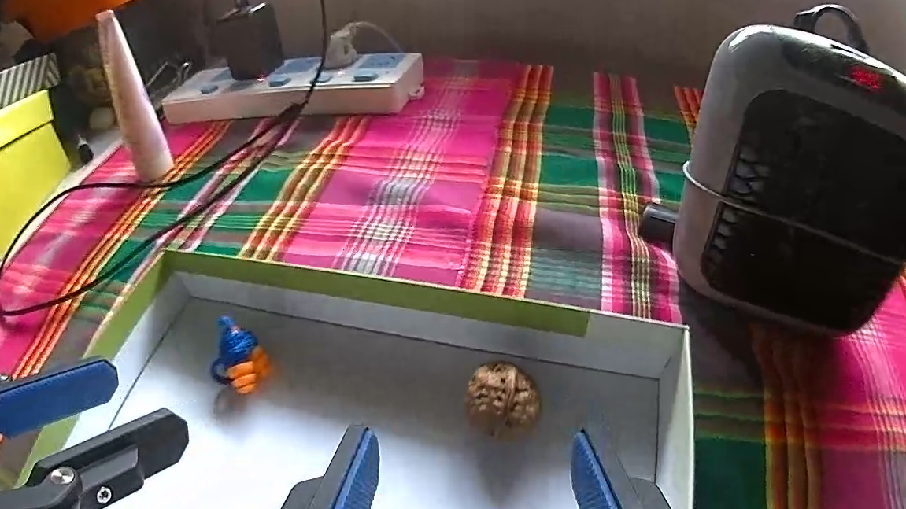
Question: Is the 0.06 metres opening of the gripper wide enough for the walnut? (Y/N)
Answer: Y.

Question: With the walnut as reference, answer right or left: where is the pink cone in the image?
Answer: Left.

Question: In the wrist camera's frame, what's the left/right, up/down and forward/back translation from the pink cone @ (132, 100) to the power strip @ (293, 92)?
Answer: 0.105 metres to the right, 0.023 metres up and 0.079 metres forward.

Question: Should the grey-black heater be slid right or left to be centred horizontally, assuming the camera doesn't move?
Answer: Left.

